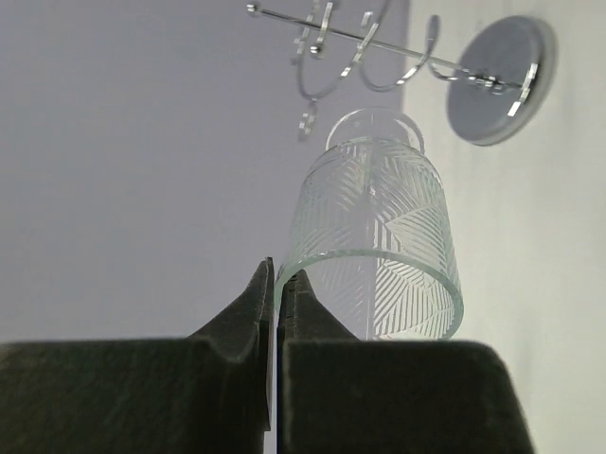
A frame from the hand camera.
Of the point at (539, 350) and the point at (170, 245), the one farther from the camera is the point at (170, 245).
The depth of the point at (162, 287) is 53.4 centimeters.
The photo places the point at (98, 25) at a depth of 51.0 centimeters.
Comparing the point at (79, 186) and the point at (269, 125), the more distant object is the point at (269, 125).
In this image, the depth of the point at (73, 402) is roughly 3.1 centimeters.
